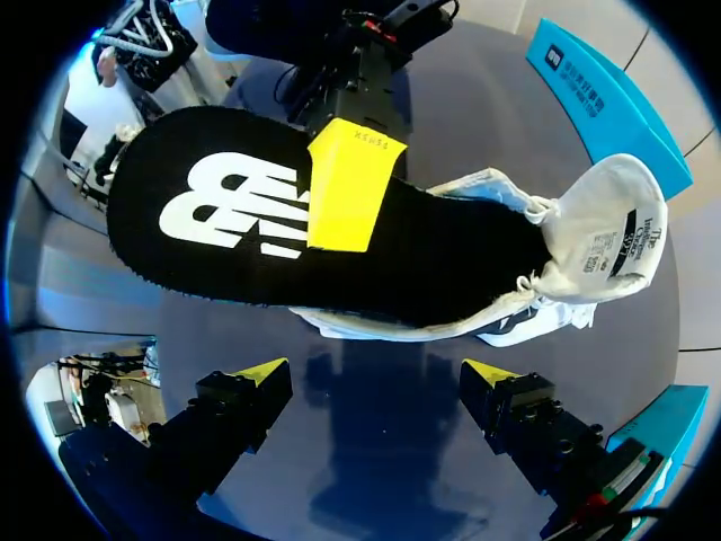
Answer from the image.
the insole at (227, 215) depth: 5.5 cm
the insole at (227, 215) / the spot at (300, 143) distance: 3.4 cm
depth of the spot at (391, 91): 6.5 cm
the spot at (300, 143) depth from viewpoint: 6.7 cm
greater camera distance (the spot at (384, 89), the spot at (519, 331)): The spot at (519, 331)
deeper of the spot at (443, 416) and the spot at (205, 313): The spot at (205, 313)
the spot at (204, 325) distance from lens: 21.2 cm
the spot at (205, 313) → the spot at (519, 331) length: 31.0 cm
